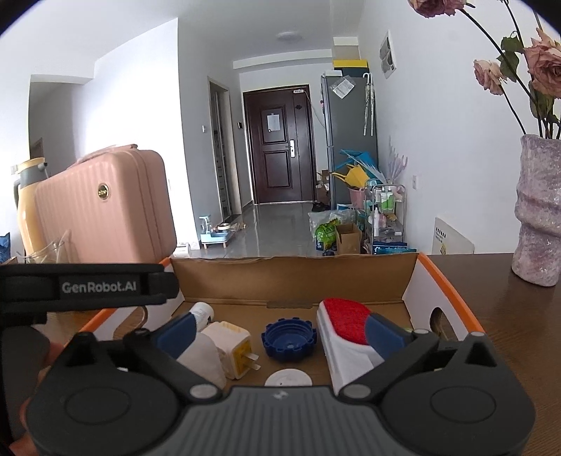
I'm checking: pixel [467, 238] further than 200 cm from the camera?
nope
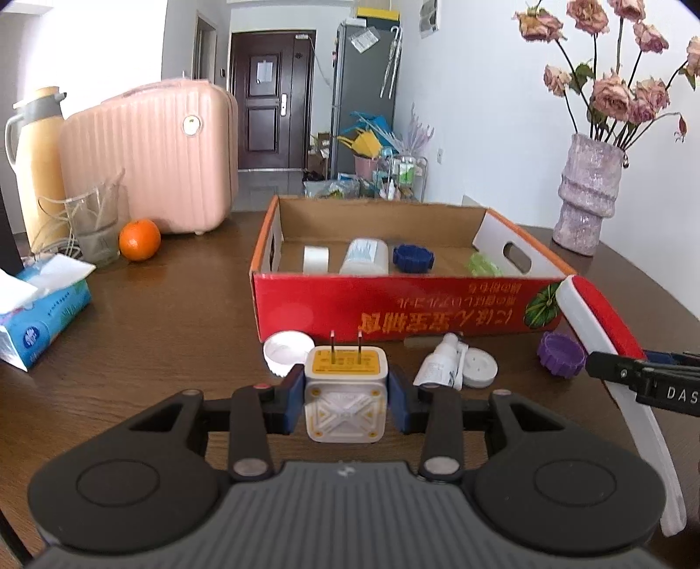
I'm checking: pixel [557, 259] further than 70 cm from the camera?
nope
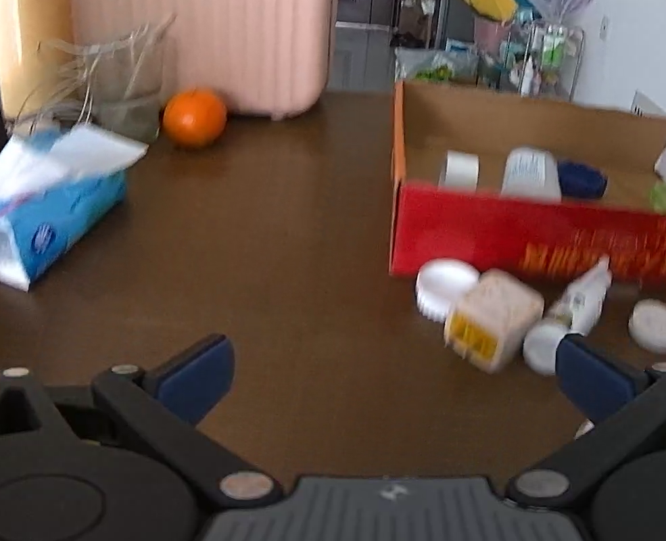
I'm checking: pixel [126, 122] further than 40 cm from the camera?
yep
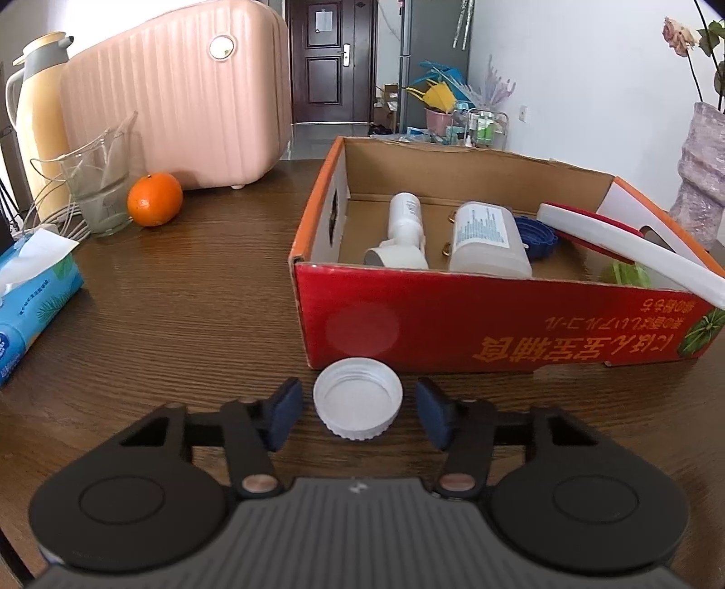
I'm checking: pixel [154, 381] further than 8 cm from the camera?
yep
